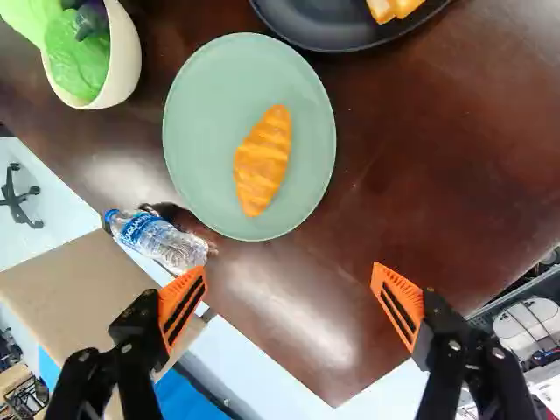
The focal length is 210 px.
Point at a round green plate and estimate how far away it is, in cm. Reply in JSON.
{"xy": [198, 132], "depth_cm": 30.1}
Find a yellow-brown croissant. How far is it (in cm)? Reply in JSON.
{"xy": [262, 160], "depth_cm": 24.3}
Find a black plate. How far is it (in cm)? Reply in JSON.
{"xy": [324, 31], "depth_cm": 22.0}
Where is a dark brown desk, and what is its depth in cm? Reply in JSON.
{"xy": [419, 149], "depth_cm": 22.7}
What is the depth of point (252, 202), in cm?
27.0
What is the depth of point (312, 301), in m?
0.320
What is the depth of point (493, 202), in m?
0.217
